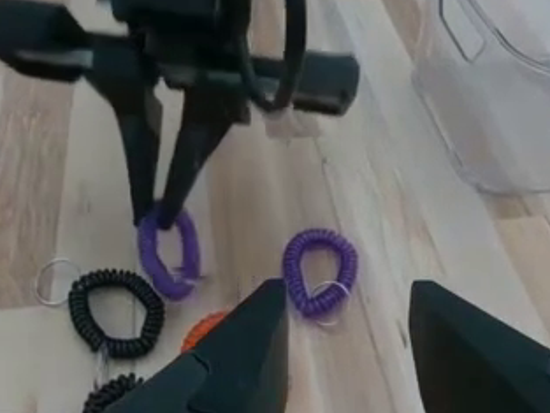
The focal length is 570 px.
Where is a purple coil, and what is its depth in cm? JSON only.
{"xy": [315, 306], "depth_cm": 30.1}
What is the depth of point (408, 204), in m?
0.36
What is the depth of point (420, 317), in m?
0.10
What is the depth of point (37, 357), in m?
0.27
